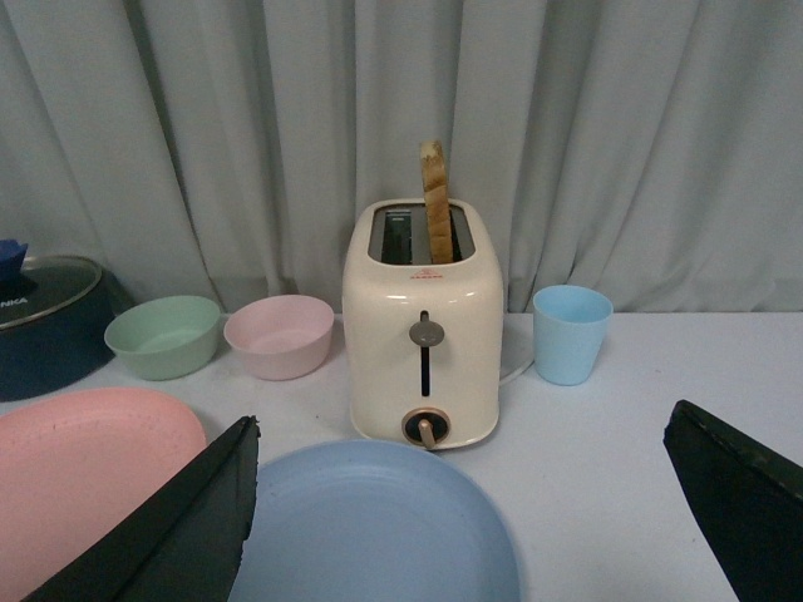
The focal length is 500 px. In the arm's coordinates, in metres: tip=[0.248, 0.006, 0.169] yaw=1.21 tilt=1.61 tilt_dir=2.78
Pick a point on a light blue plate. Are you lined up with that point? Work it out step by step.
Light blue plate: at (365, 528)
Spot straight below the gripper: below the image
Offset right in the image ≈ -0.043 m
Offset up in the image ≈ 0.170 m
Image right, in the arm's axes = (cos(yaw), sin(yaw)) = (cos(1.21), sin(1.21)) = (0.353, 0.936)
Image up, in the arm's axes = (-sin(yaw), cos(yaw)) = (-0.936, 0.353)
Move = offset right × image right + offset up × image up = -0.043 × (0.353, 0.936) + 0.170 × (-0.936, 0.353) = (-0.174, 0.020) m
Target = tip + move = (0.248, 0.006) + (-0.174, 0.020) = (0.074, 0.026) m
Distance to move = √((-0.174)² + 0.020²) = 0.175 m
Lined up (within 0.02 m)? 0.175 ≥ 0.02, so no
